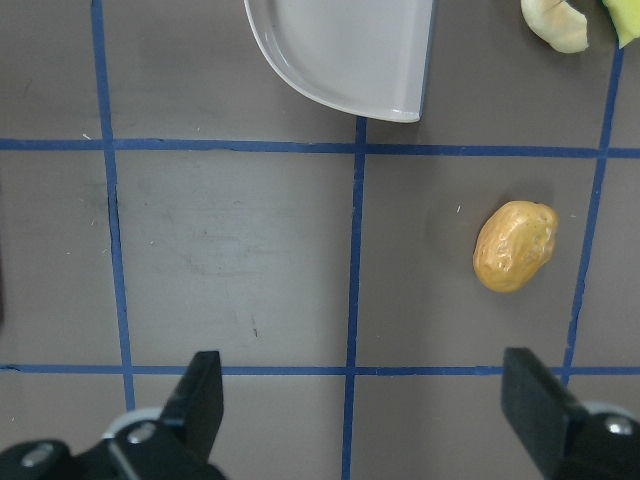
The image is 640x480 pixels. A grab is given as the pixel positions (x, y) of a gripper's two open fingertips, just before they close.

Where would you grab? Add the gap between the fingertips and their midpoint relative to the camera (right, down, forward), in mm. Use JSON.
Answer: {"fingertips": [[473, 221], [547, 265]], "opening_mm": 89, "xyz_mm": [175, 5, 447]}

